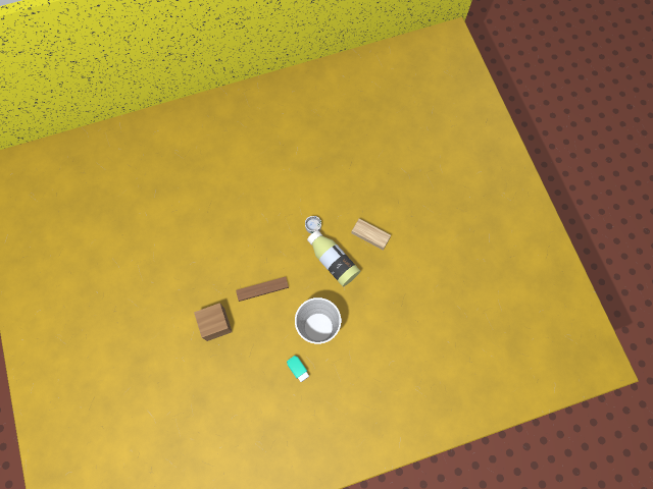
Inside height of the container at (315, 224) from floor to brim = 1.6 cm
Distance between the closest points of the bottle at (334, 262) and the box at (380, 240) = 4.4 cm
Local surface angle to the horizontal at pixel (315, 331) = 0 degrees
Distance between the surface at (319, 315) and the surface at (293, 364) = 11.0 cm
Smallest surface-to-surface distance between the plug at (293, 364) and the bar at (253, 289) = 13.5 cm
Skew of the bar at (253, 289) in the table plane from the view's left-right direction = 16 degrees
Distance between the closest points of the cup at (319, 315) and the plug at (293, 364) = 3.8 cm
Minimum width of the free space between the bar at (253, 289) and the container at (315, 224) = 10.6 cm
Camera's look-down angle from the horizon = 73 degrees
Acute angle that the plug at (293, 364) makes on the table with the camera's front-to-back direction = 35 degrees
